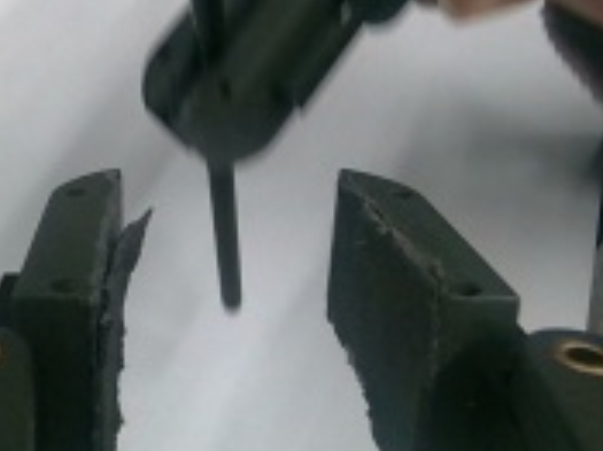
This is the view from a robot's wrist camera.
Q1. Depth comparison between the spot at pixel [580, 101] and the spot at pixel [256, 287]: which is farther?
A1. The spot at pixel [580, 101] is deeper.

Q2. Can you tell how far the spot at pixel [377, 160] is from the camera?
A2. Around 305 mm.

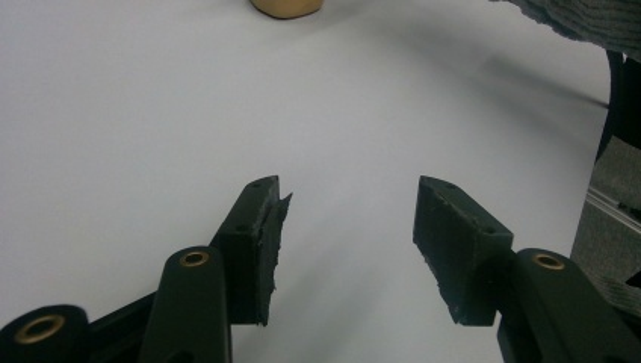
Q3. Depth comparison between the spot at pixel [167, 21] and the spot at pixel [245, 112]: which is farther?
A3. The spot at pixel [167, 21] is deeper.

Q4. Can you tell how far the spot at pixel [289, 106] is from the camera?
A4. Around 257 mm.

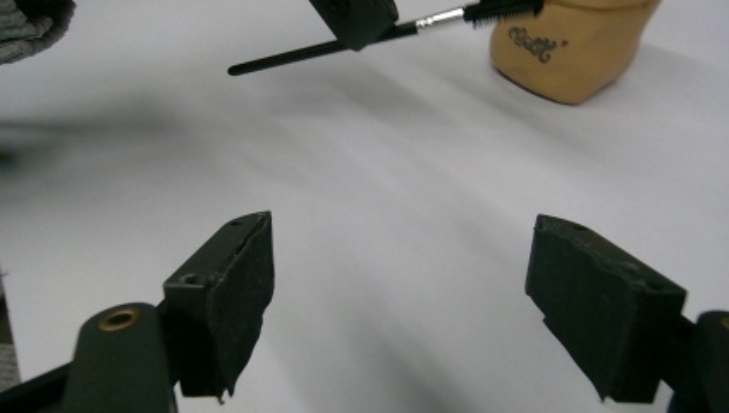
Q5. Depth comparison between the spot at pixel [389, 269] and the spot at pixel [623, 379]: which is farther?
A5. The spot at pixel [389, 269] is deeper.

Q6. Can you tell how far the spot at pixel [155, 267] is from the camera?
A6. Around 188 mm.

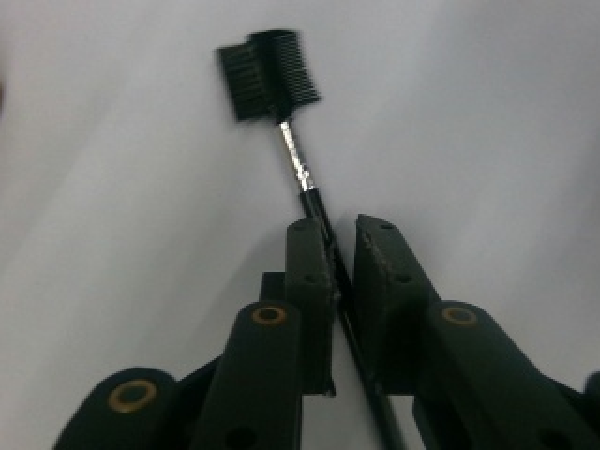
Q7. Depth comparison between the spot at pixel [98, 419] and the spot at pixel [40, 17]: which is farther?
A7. The spot at pixel [40, 17] is deeper.

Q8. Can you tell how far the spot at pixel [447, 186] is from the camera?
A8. Around 112 mm.

